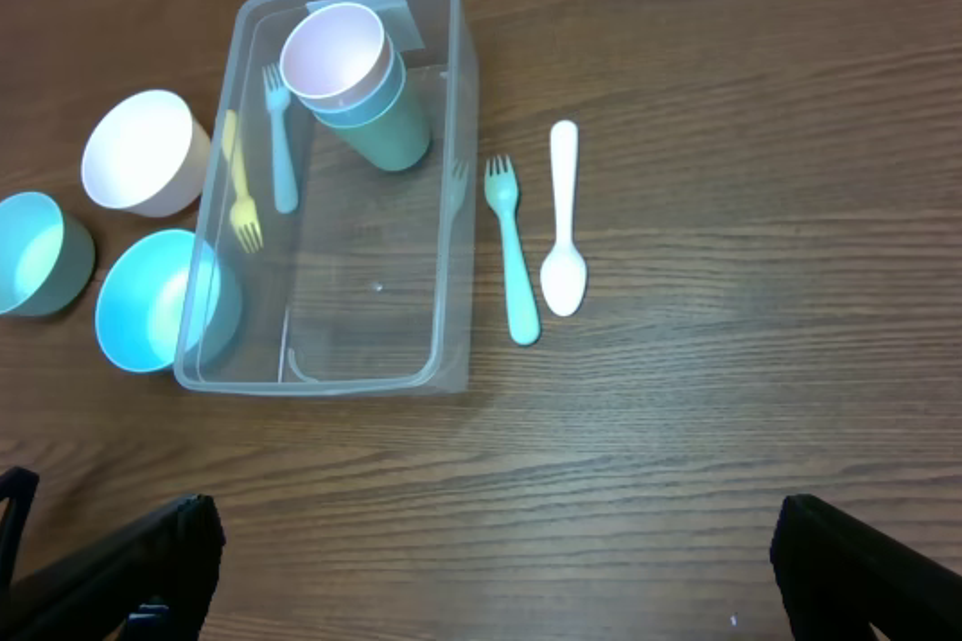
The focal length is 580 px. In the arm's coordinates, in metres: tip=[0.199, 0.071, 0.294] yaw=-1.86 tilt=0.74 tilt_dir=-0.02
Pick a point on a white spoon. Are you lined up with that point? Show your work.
White spoon: pixel (562, 266)
Where the gripper would land if lowered vertically: (600, 496)
Offset right in the image: about -0.021 m
Offset up in the image: about 0.161 m
Image right, in the arm's axes = (cos(yaw), sin(yaw)) = (cos(-1.86), sin(-1.86)) = (-0.285, -0.958)
Image up, in the arm's axes = (-sin(yaw), cos(yaw)) = (0.958, -0.285)
Move = offset right * image right + offset up * image up = -0.021 * (-0.285, -0.958) + 0.161 * (0.958, -0.285) = (0.160, -0.026) m
Target = tip + move = (0.199, 0.071) + (0.160, -0.026) = (0.359, 0.045) m
Length of the move = sqrt(0.160^2 + (-0.026)^2) = 0.162 m
Lined up (within 0.02 m)? 0.162 >= 0.02, so no
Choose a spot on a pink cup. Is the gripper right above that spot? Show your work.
Pink cup: pixel (336, 49)
Where the gripper would land if lowered vertically: (600, 496)
Offset right in the image: about -0.157 m
Offset up in the image: about 0.290 m
Image right, in the arm's axes = (cos(yaw), sin(yaw)) = (cos(-1.86), sin(-1.86)) = (-0.285, -0.958)
Image up, in the arm's axes = (-sin(yaw), cos(yaw)) = (0.958, -0.285)
Move = offset right * image right + offset up * image up = -0.157 * (-0.285, -0.958) + 0.290 * (0.958, -0.285) = (0.323, 0.068) m
Target = tip + move = (0.199, 0.071) + (0.323, 0.068) = (0.522, 0.139) m
Length of the move = sqrt(0.323^2 + 0.068^2) = 0.330 m
Lined up (within 0.02 m)? 0.330 >= 0.02, so no
